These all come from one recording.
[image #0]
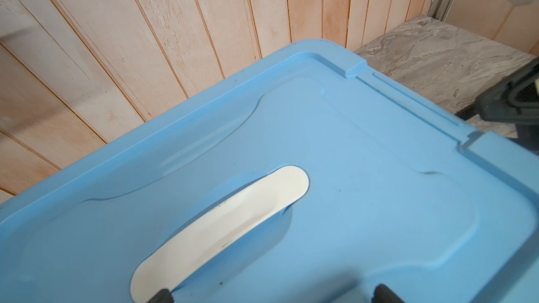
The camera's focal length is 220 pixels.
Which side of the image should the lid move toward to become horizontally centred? left
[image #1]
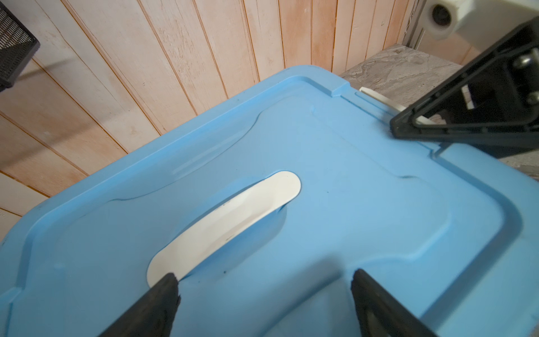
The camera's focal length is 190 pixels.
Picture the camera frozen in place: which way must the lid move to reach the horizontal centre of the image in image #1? left
